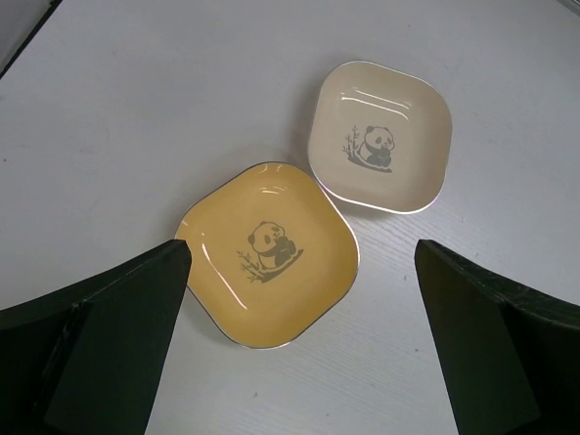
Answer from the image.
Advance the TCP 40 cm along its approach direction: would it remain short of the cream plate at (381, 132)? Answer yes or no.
no
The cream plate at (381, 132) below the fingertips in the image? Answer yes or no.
No.
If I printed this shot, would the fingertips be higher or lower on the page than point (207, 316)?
In the shot, the fingertips appear higher than point (207, 316).
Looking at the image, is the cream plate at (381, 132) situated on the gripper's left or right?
Right, I think.
